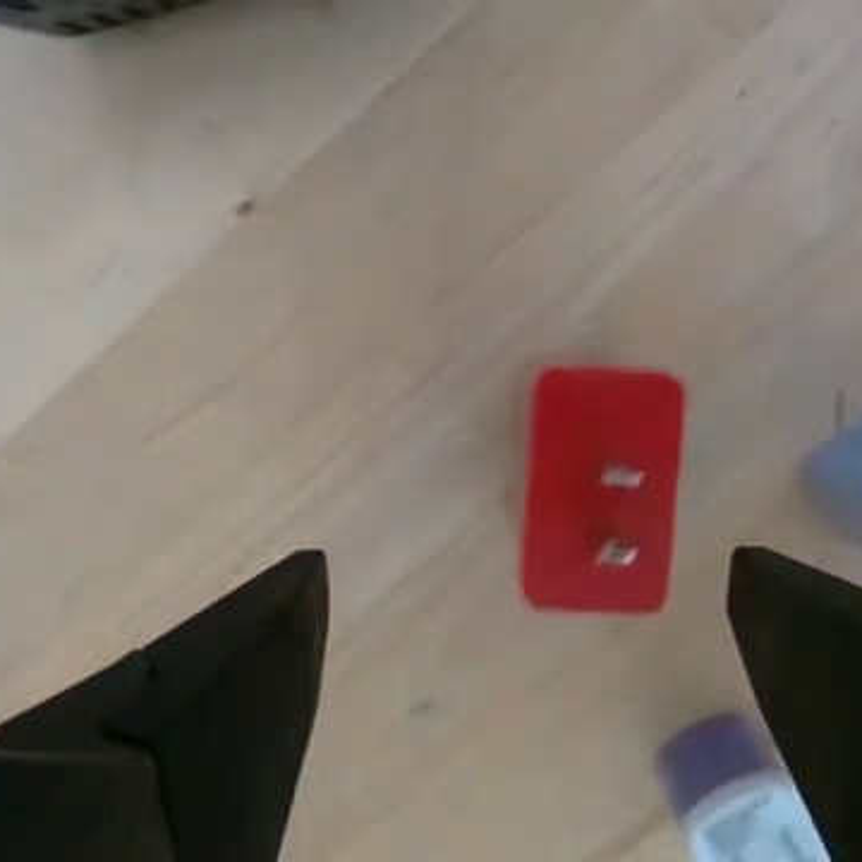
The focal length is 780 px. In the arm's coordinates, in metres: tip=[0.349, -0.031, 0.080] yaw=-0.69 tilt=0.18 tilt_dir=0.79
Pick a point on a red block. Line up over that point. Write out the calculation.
Red block: at (604, 451)
Where the gripper would land: (491, 457)
Error right in the picture: about 0.016 m
Error up in the picture: about 0.012 m
Picture right, in the arm's axes = (cos(yaw), sin(yaw)) = (cos(-0.69), sin(-0.69)) = (0.771, -0.637)
Picture up, in the arm's axes = (-sin(yaw), cos(yaw)) = (0.637, 0.771)
Move = error right * picture right + error up * picture up = 0.016 * (0.771, -0.637) + 0.012 * (0.637, 0.771) = (0.020, -0.001) m
New position = tip + move = (0.349, -0.031) + (0.020, -0.001) = (0.369, -0.032) m
Distance to move = sqrt(0.020^2 + (-0.001)^2) = 0.02002 m
Already lined up (within 0.02 m)? 0.02002 >= 0.02, so no
